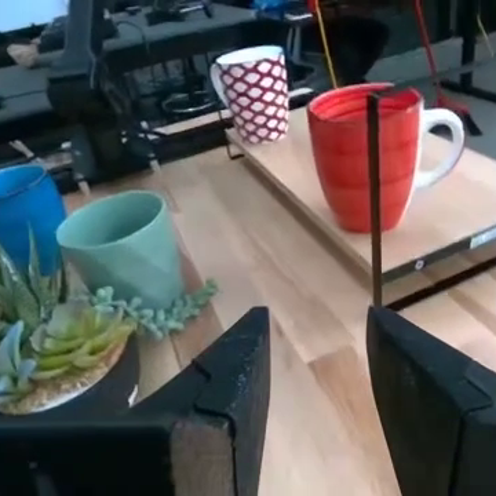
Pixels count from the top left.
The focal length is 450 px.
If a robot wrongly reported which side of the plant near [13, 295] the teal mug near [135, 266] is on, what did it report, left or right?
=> Left.
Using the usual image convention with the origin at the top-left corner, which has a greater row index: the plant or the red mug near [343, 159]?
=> The plant.
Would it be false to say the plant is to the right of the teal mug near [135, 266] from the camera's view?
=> Yes.
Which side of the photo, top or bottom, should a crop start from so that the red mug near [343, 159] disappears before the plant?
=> Top.
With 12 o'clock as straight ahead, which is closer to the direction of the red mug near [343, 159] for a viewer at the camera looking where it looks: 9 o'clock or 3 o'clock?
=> 3 o'clock.
